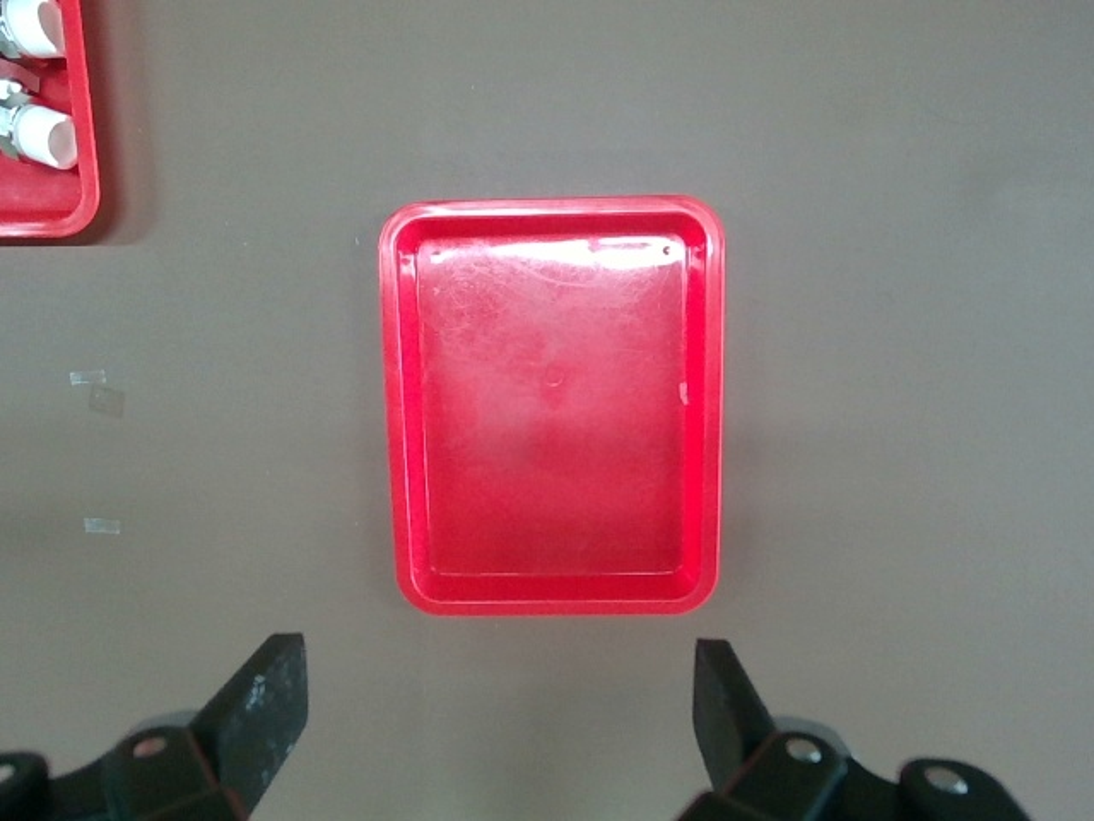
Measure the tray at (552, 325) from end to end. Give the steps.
Actual size ≈ 33.1 cm
Endpoints: (551, 200), (555, 612)
Size in pixels = √((555 - 551)² + (612 - 200)²) = 412 px
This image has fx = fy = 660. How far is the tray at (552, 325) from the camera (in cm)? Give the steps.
Depth = focal length × actual size / size in pixels = 660 × 33.1 / 412 = 53.0 cm
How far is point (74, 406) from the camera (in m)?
0.56
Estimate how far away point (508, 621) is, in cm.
58.0
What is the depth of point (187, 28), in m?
0.52
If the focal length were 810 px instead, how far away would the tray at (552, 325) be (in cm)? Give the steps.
Depth = focal length × actual size / size in pixels = 810 × 33.1 / 412 = 65.1 cm
